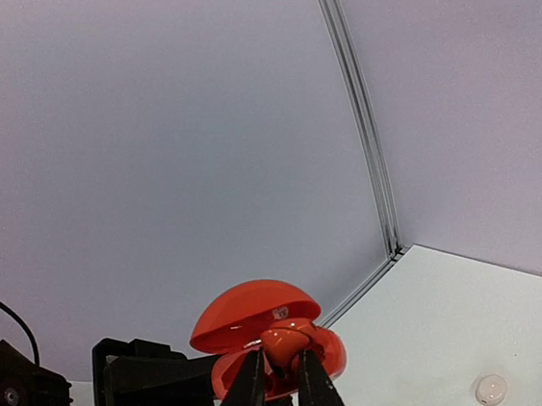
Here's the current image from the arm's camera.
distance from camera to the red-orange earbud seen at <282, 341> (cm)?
9.0 cm
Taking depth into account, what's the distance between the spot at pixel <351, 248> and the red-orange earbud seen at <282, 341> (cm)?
68.5 cm
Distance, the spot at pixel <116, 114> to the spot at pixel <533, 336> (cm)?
76.0 cm
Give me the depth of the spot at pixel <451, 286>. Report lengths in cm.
60.3 cm
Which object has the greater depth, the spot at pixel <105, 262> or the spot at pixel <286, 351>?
The spot at pixel <105, 262>
